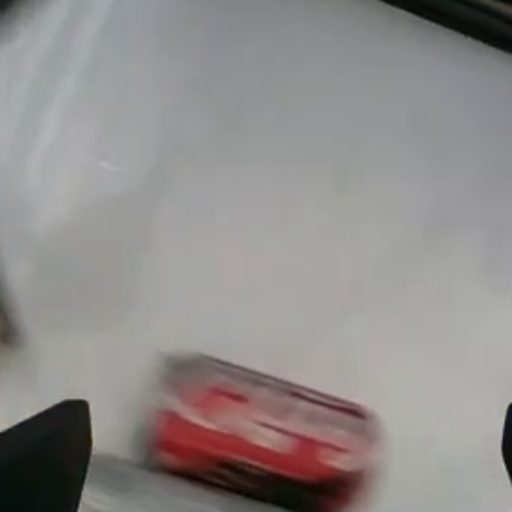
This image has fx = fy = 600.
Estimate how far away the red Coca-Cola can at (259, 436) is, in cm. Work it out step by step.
Actual span ≈ 11.1 cm
Endpoints: (157, 404), (369, 470)
Apparent span = √((369 − 157)² + (470 − 404)²) = 222 px
Depth = focal length × actual span / apparent span = 600 × 11.1 / 222 = 30.0 cm
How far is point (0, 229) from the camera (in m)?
0.372
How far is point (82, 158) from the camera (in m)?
0.397
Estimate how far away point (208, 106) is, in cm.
42.8
